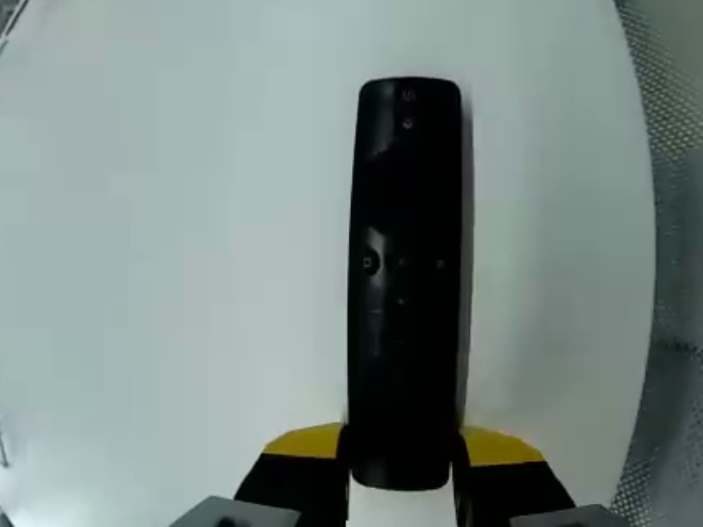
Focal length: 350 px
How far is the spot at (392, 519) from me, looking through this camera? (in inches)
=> 4.7 inches.
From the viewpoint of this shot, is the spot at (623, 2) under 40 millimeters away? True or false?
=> False.
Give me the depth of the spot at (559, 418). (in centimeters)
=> 10.5 centimeters.
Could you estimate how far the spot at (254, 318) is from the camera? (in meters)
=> 0.133 meters.
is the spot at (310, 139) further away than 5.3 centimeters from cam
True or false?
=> True.
